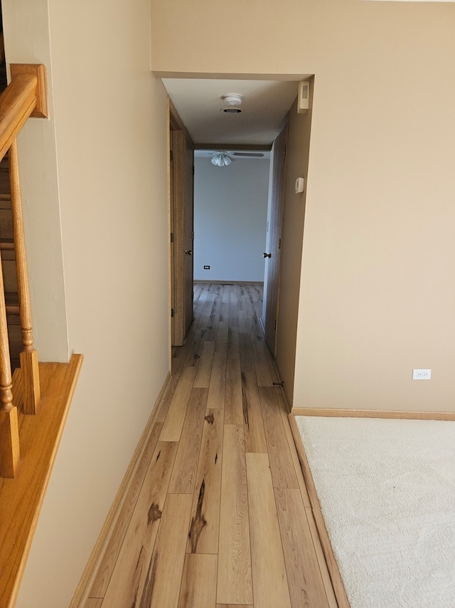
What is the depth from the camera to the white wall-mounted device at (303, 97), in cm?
240.4
